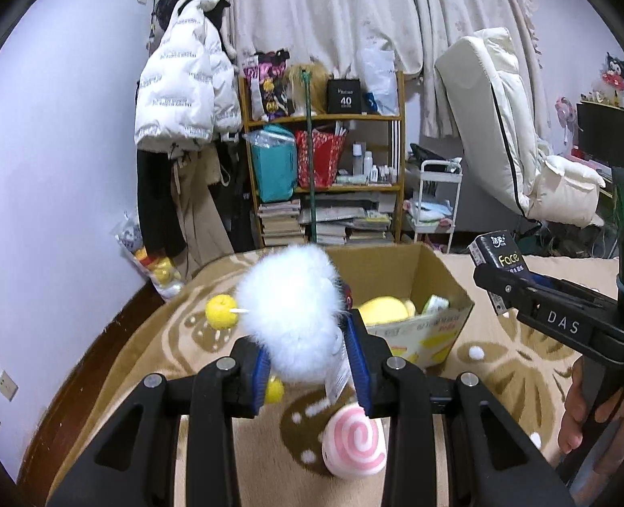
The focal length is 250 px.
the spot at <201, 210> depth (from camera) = 1016 mm.
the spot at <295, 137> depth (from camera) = 987 mm.
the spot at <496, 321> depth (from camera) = 332 mm.
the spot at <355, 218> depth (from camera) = 1170 mm.
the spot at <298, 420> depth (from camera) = 238 mm.
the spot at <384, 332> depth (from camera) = 226 mm.
